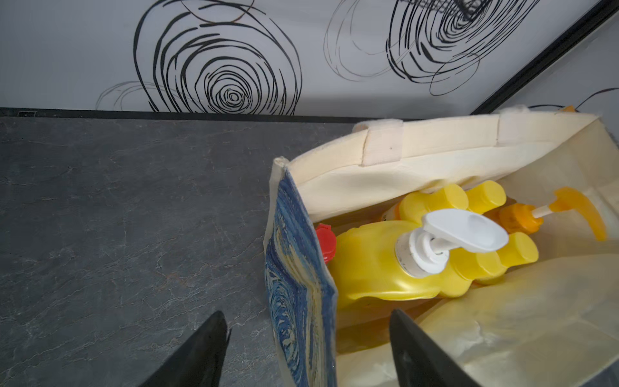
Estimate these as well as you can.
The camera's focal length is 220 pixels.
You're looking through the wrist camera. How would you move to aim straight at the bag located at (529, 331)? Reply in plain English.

The offset is 181 millimeters to the right and 83 millimeters down.

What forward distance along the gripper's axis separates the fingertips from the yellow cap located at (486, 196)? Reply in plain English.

Close to 135 millimeters.

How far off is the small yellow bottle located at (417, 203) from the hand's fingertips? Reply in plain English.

Around 187 millimeters to the small yellow bottle located at (417, 203).

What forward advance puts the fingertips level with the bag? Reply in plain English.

Close to 48 millimeters.

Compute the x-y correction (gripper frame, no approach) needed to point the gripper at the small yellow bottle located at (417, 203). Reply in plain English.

In gripper coordinates, pointing the fingers straight at the small yellow bottle located at (417, 203) calls for a shift of 119 millimeters to the right and 24 millimeters down.

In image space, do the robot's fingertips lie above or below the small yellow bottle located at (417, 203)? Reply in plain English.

The robot's fingertips appear below the small yellow bottle located at (417, 203) in the photo.

